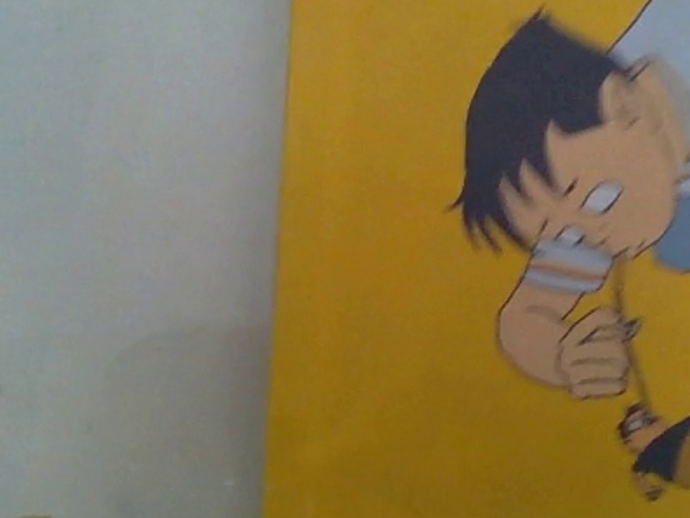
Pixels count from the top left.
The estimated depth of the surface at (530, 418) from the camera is 4.3 inches.
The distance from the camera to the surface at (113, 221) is 4.7 inches.
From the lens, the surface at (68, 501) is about 4.9 inches away.
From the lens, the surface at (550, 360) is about 4.3 inches away.
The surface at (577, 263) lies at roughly 4.2 inches from the camera.
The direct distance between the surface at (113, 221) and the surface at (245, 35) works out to 1.5 inches.
